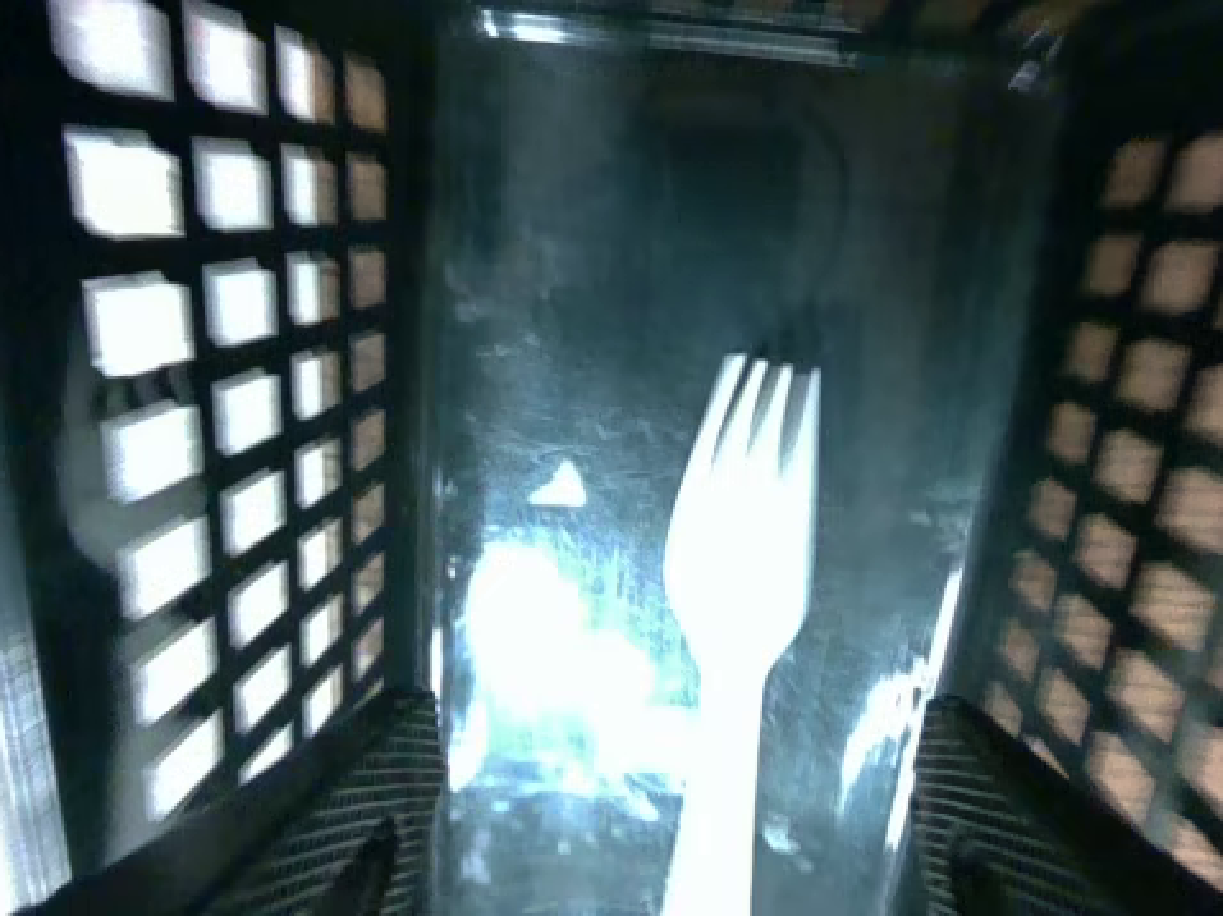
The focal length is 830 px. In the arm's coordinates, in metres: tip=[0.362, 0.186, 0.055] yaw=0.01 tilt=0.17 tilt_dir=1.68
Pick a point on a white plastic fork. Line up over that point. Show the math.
White plastic fork: pixel (745, 502)
Spot straight below the gripper: (679, 556)
Error right in the image ≈ 0.012 m
Error up in the image ≈ 0.011 m
Image right, in the arm's axes = (cos(yaw), sin(yaw)) = (cos(0.01), sin(0.01)) = (1.000, 0.010)
Image up, in the arm's axes = (-sin(yaw), cos(yaw)) = (-0.010, 1.000)
Move = error right · image right + error up · image up = 0.012 · (1.000, 0.010) + 0.011 · (-0.010, 1.000) = (0.012, 0.011) m
Goal = tip + move = (0.362, 0.186) + (0.012, 0.011) = (0.374, 0.197) m
Distance to move = √(0.012² + 0.011²) = 0.016 m
Lined up before moving (within 0.02 m)? 0.016 < 0.02, so yes
